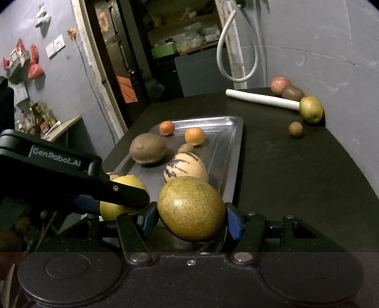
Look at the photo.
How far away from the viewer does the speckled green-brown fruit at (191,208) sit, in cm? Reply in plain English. The distance between the lens and the speckled green-brown fruit at (191,208) is 11.5 centimetres.
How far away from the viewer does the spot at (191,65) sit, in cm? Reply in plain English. The distance between the lens and the spot at (191,65) is 105.7 centimetres.
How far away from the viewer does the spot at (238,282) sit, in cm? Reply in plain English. The distance between the lens and the spot at (238,282) is 4.3 centimetres.
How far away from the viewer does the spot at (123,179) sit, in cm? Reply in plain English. The distance between the lens and the spot at (123,179) is 17.0 centimetres.
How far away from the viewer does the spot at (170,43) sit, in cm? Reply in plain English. The distance between the lens and the spot at (170,43) is 163.6 centimetres.
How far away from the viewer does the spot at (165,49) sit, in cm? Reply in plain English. The distance between the lens and the spot at (165,49) is 166.7 centimetres.
